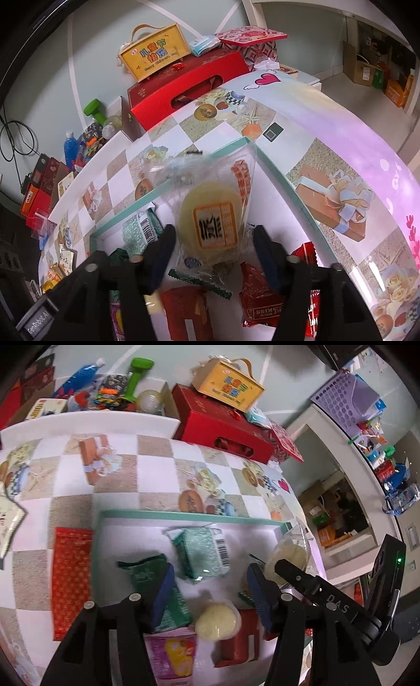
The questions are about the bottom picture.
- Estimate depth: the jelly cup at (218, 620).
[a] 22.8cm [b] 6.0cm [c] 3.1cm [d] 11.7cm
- d
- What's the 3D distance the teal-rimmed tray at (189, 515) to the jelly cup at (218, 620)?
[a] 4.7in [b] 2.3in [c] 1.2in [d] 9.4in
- a
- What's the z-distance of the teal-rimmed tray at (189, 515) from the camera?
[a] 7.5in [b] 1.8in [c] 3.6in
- a
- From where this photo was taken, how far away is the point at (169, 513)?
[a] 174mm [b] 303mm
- a
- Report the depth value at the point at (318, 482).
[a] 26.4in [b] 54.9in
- b
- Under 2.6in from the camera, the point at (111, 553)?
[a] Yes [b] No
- b
